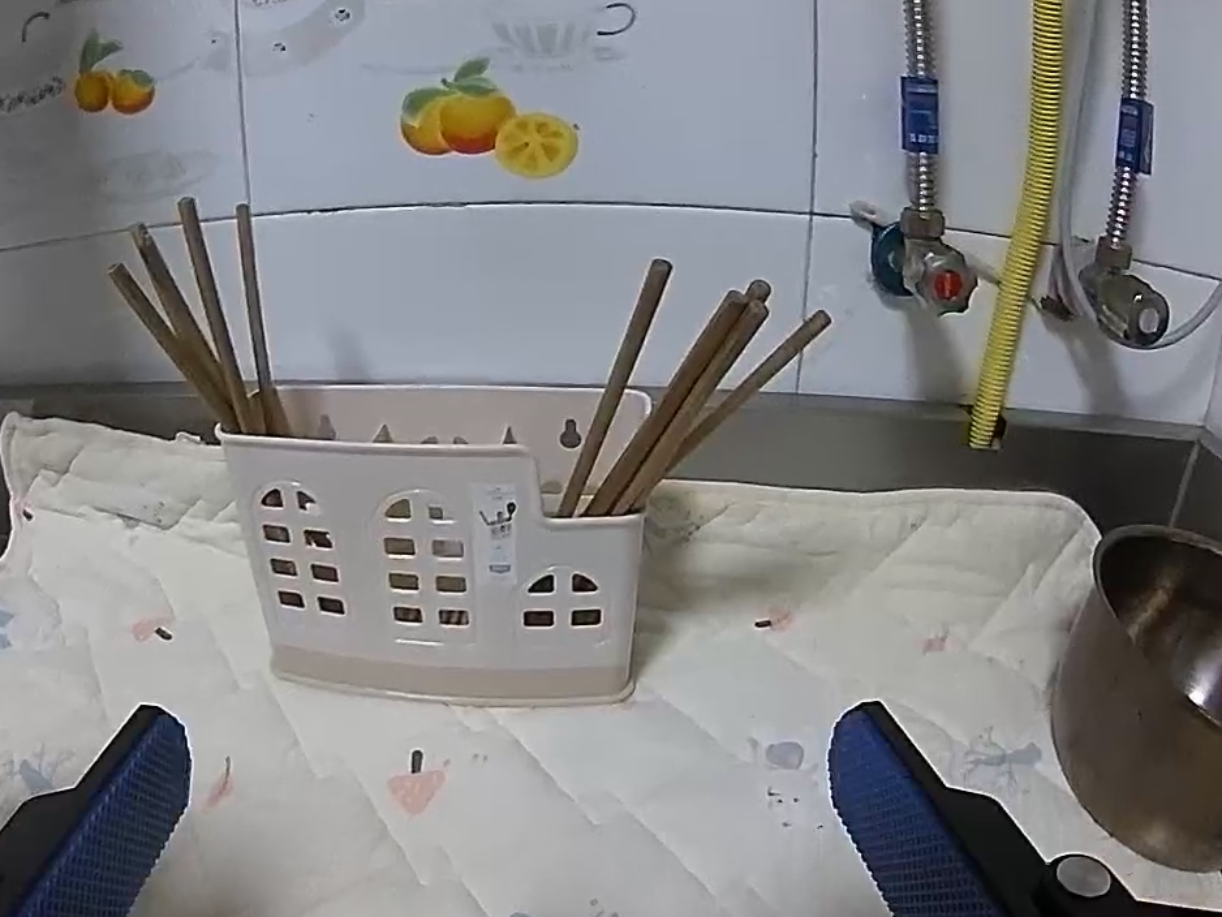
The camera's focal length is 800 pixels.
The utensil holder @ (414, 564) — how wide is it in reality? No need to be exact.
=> Approximately 19cm
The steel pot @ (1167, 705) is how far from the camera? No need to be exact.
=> Approximately 23cm
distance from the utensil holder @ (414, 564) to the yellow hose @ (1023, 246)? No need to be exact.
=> Approximately 38cm
